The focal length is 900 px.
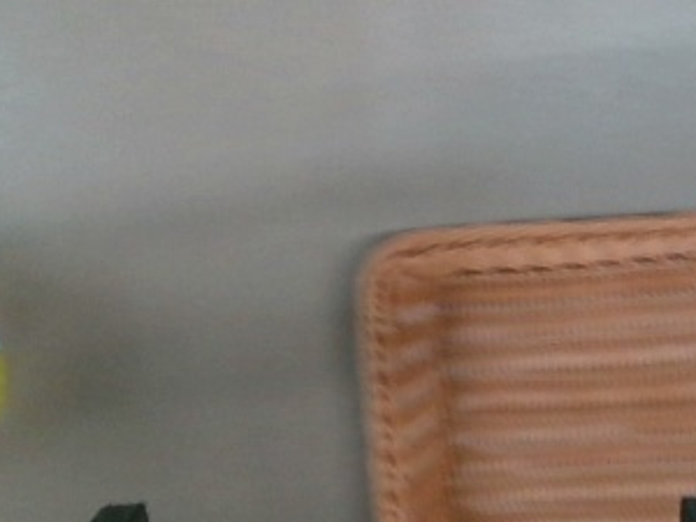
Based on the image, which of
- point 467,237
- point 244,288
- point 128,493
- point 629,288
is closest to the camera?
point 467,237

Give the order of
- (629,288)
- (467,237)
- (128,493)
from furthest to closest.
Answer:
(128,493) > (629,288) > (467,237)

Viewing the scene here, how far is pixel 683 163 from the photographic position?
507mm

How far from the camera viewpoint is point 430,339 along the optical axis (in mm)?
543

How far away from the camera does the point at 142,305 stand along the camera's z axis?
582 mm

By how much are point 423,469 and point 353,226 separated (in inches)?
5.95

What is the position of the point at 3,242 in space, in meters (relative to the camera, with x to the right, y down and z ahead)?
(-0.211, -0.013, 0.591)

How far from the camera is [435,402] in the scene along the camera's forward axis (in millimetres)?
550

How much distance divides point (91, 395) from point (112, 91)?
0.628 feet

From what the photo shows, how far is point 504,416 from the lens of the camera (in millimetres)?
551

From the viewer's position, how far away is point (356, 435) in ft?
1.877

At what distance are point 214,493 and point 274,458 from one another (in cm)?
4.6

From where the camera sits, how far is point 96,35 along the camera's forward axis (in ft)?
1.814

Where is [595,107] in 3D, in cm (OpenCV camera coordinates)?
(14.5, -9.0, 51.0)

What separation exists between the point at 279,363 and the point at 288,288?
0.047m

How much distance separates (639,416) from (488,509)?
0.362ft

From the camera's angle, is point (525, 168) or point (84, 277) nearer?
point (525, 168)

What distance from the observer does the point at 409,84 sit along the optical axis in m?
0.526

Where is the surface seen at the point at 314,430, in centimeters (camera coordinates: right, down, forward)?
(-1.9, 10.4, 57.6)

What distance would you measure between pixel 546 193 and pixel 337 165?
12.6 cm

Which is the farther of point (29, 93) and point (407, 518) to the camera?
point (29, 93)

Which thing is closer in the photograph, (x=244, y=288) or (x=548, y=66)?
(x=548, y=66)

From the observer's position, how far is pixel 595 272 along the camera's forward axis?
0.524 m
